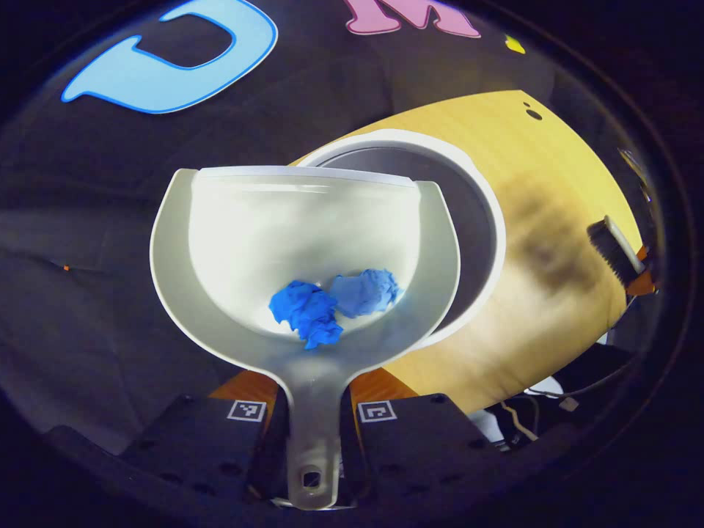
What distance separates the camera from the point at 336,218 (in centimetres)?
14.0

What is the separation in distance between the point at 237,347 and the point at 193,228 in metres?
0.086

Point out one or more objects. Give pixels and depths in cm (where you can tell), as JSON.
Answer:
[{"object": "white garbage bin", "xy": [489, 221]}, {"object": "dustpan", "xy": [224, 293], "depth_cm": 12.6}]

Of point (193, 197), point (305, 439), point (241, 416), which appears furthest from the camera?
point (193, 197)

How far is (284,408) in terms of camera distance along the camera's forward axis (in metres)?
0.081

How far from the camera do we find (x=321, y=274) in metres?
0.140

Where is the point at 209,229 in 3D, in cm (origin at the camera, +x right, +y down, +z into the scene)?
(-8.5, -2.4, 12.2)

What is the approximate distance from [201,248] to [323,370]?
0.108 metres

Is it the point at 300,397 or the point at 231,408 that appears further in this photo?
the point at 300,397

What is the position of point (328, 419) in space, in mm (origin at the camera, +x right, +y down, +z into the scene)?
(-7, 83, 88)

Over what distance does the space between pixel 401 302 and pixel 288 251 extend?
0.270 feet

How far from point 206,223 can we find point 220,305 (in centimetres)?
5.9

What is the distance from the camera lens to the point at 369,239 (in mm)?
147

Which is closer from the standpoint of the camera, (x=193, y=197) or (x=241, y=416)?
(x=241, y=416)

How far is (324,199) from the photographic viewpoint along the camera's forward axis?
136mm

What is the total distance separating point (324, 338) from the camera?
4.63 inches

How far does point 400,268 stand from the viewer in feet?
0.510

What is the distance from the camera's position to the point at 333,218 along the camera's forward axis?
5.49 inches
